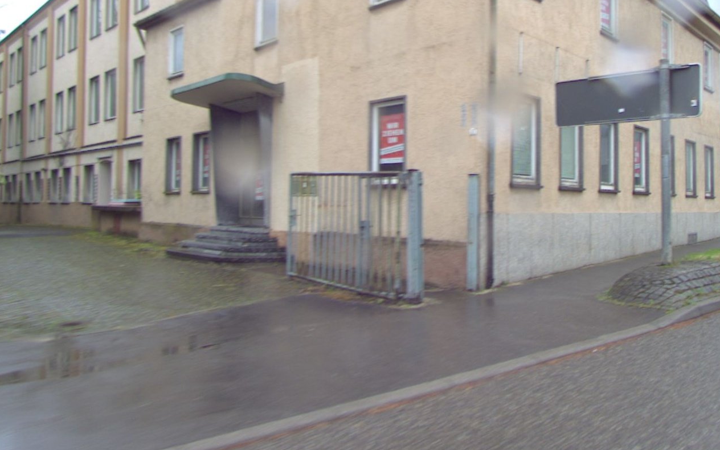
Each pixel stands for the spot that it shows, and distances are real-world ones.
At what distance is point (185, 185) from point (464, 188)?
30.6ft

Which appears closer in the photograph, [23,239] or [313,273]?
[313,273]

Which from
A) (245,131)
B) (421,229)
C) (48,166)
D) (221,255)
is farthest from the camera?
(48,166)

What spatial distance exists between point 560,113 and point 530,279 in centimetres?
277

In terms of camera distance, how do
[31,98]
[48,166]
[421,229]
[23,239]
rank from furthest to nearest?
[31,98], [48,166], [23,239], [421,229]

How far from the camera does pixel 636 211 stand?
12355 millimetres

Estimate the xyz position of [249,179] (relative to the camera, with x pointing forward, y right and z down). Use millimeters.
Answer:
(14220, -2723, -1109)

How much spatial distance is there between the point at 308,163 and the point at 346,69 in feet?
6.76

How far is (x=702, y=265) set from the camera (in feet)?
25.6

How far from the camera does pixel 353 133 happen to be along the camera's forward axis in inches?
419

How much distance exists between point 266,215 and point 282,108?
2270mm

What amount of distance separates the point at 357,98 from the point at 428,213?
2700mm

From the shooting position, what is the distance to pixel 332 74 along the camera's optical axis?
36.2 ft

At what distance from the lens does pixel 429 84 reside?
9216 millimetres

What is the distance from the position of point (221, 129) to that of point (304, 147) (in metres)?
3.28

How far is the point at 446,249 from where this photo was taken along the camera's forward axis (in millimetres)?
8921

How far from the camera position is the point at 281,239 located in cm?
1212

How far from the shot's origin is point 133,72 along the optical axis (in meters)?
21.7

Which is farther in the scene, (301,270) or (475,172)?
(301,270)

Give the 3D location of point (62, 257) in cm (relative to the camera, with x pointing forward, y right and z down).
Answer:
(1339, -675, 69)

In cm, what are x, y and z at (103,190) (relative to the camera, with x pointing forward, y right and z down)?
(2419, -1065, -141)

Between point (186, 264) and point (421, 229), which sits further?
point (186, 264)

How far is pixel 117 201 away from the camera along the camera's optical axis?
20.5 meters
